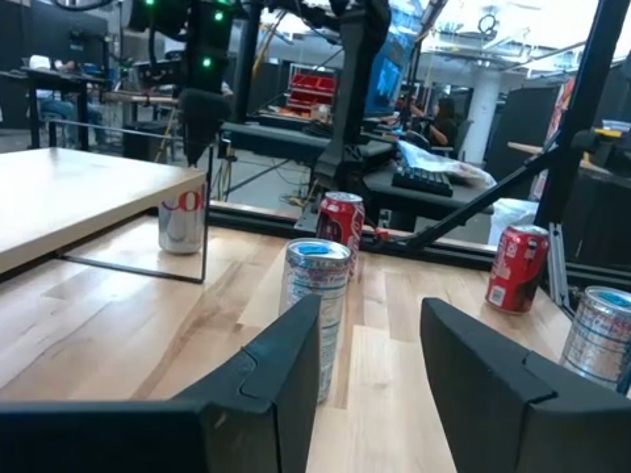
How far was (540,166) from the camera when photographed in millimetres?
703

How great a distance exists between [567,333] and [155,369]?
51.1 centimetres

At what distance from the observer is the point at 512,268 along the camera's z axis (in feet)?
1.896

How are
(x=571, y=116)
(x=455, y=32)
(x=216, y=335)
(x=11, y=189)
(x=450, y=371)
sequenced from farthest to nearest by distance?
(x=455, y=32) > (x=571, y=116) > (x=216, y=335) > (x=11, y=189) > (x=450, y=371)

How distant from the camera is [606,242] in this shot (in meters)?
2.492

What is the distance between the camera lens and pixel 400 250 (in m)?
0.772

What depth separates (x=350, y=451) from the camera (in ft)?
1.043

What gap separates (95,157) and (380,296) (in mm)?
405

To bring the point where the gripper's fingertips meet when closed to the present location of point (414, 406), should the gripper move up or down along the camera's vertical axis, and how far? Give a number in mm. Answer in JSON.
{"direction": "down", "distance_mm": 133}

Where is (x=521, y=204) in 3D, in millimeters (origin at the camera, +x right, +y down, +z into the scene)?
(463, -72, 935)

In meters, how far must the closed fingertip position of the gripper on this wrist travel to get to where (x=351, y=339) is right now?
0.379

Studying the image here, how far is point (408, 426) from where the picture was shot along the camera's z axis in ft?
1.153

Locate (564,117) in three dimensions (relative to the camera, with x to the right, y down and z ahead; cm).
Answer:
(40.6, -19.4, 67.3)

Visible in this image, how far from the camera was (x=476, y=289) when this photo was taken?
0.661 m

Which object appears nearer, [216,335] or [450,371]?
[450,371]

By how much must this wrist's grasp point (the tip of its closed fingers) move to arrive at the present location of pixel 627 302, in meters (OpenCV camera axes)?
(0.234, 0.033, 0.217)

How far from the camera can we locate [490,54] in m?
4.137

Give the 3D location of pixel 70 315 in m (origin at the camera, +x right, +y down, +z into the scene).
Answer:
(-0.254, 0.083, 0.450)

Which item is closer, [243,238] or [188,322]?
[188,322]

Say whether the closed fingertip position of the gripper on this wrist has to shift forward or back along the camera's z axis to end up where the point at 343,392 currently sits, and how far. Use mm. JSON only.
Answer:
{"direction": "forward", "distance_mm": 275}

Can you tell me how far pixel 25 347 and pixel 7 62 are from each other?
3435 mm

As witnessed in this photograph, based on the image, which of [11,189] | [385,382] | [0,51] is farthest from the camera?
[0,51]

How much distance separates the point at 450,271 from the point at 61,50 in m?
3.537

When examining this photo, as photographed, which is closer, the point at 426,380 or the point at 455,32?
the point at 426,380

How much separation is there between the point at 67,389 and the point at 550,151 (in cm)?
73.4

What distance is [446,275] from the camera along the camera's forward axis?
70.8 cm

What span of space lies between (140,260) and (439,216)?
64.3 cm
